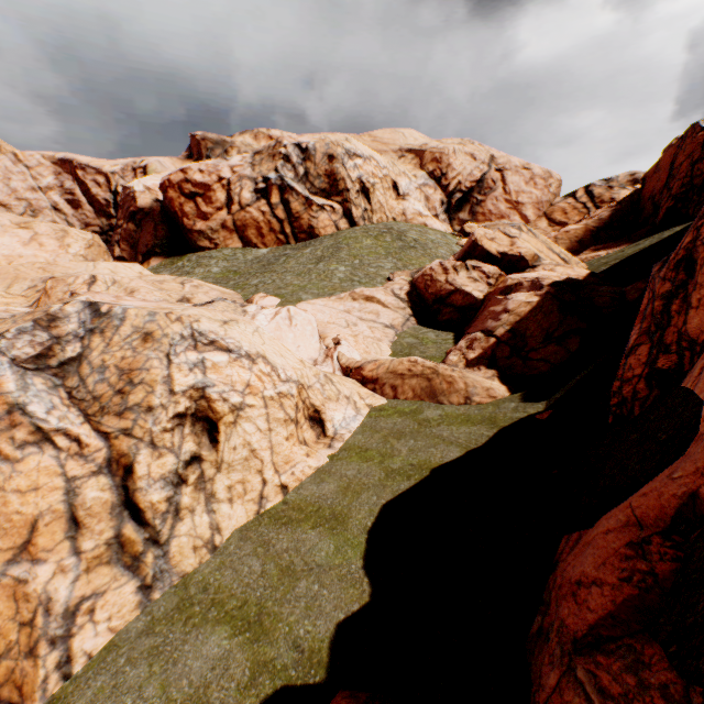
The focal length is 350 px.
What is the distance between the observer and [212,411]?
10.6 metres

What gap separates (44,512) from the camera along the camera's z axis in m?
8.08

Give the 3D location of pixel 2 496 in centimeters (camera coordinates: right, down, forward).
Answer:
(-800, 331, 806)

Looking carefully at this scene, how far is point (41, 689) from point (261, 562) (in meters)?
4.65

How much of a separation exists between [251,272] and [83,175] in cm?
4522

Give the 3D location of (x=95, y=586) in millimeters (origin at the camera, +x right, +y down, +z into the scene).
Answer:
(-5974, 5463, 8188)

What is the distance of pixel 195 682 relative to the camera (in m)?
6.93

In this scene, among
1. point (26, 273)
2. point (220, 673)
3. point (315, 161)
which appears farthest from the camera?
point (315, 161)

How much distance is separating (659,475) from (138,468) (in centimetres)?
1081

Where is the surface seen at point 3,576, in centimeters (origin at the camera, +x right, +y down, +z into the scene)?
(-762, 492, 770)

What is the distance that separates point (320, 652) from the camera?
6965 millimetres

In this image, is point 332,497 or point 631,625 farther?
point 332,497

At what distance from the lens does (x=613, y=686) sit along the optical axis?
395 cm

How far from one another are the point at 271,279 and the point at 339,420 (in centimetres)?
2347

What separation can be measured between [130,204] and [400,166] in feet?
142

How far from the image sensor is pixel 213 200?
47.8 meters

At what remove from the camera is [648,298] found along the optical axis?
26.9 ft

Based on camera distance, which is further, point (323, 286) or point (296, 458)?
point (323, 286)

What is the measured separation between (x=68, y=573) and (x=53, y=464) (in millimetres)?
2484

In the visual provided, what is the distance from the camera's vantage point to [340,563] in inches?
345

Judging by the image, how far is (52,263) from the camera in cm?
3125

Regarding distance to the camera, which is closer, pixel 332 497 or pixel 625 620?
pixel 625 620

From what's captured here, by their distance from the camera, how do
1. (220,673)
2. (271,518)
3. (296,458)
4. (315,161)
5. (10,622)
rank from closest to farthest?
(220,673) → (10,622) → (271,518) → (296,458) → (315,161)
